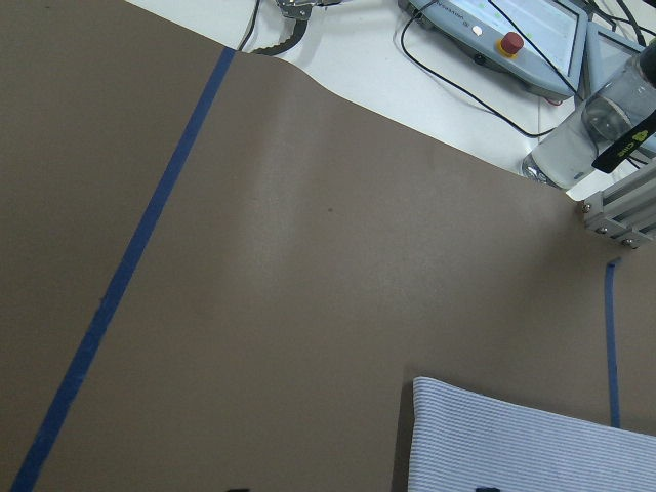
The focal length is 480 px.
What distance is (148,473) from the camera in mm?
266

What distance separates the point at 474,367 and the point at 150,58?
1.141ft

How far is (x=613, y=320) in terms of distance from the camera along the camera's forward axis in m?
0.43

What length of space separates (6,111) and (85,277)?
0.13m

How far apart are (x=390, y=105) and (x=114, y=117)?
0.35m

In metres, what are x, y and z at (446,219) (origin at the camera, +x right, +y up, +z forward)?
(0.102, 0.025, 0.413)

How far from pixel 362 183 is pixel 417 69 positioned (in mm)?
314

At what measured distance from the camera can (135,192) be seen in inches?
12.91

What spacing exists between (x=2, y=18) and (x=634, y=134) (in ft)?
1.84

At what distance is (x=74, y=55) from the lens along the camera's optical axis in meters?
0.35

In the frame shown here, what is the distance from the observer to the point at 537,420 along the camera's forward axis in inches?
14.22

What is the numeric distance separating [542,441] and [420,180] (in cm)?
22.8

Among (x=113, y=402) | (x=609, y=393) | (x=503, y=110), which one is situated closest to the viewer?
(x=113, y=402)

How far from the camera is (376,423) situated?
322mm

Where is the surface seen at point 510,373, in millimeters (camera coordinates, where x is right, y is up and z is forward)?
(143, -98, 374)

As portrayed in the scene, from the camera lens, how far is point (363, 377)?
332mm

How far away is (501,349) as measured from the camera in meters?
0.38

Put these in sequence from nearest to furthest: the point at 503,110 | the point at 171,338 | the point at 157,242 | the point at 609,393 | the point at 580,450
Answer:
the point at 171,338 < the point at 157,242 < the point at 580,450 < the point at 609,393 < the point at 503,110

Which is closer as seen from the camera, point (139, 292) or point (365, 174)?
point (139, 292)

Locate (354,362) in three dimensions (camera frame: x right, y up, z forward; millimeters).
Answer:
(18, -79, 334)

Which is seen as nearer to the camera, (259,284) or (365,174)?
(259,284)

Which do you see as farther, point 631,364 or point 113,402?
point 631,364

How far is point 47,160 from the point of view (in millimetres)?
315
